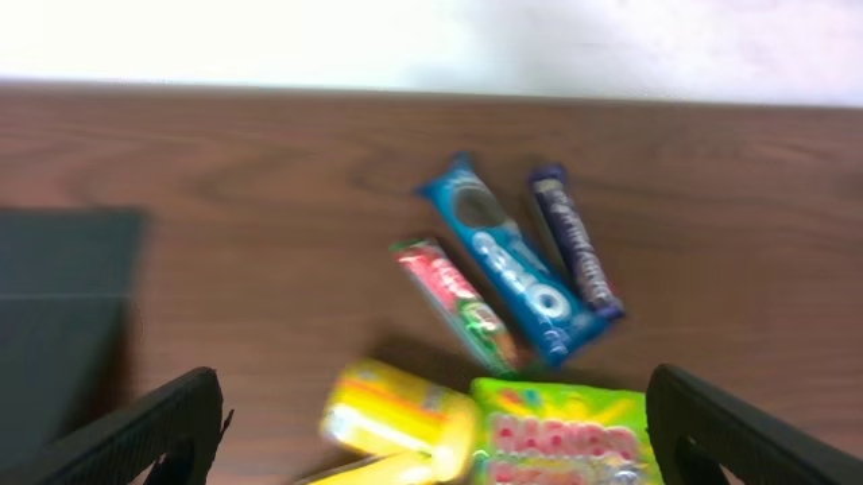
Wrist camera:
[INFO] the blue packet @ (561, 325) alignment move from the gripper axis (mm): 97 right / 119 down
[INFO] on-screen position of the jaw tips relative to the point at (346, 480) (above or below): above
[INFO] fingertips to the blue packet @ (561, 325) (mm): 248
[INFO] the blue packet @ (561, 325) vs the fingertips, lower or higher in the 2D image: higher
